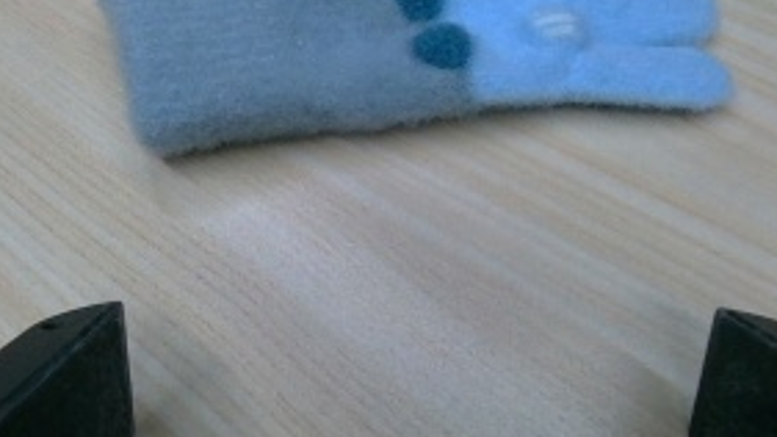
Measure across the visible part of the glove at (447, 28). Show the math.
Actual size ≈ 13.0 cm
Edge pixels: (121, 56), (710, 7)
Size in pixels = √((710 − 121)² + (56 − 7)²) = 591 px
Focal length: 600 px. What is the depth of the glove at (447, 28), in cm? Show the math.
Distance = focal length × actual size ÷ size in pixels = 600 × 13.0 ÷ 591 = 13.2 cm
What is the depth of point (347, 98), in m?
0.119
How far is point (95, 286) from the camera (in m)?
0.112
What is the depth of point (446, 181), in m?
0.123
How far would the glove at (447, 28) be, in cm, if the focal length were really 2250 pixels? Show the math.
Distance = focal length × actual size ÷ size in pixels = 2250 × 13.0 ÷ 591 = 49.5 cm
